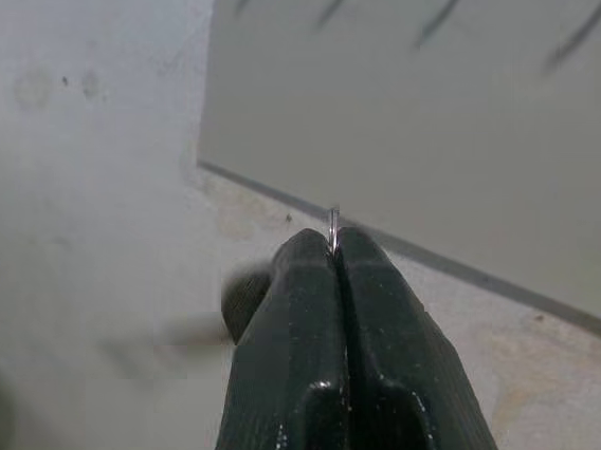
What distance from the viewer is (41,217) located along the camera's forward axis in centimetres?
50.9

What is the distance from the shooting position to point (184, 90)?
33.8cm

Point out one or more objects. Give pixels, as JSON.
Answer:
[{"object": "thin metal ring", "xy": [331, 228]}]

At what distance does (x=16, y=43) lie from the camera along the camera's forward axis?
440 mm

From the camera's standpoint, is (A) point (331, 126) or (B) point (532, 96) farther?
(A) point (331, 126)

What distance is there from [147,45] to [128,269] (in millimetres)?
226

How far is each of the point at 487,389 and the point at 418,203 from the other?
127 millimetres

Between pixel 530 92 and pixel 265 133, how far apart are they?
16.8 centimetres

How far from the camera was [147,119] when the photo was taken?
370mm

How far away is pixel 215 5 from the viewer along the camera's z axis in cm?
30.1

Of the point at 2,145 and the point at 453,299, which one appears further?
the point at 2,145

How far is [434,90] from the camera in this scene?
0.788 ft

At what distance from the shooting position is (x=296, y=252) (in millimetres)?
82

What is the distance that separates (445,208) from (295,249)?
0.191 m

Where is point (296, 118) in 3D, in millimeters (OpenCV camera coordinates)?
(-3, -72, 290)

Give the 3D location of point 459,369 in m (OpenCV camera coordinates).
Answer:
(0.024, 0.022, 0.065)

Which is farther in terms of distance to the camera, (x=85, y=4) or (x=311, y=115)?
(x=85, y=4)

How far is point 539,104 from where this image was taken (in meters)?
0.218
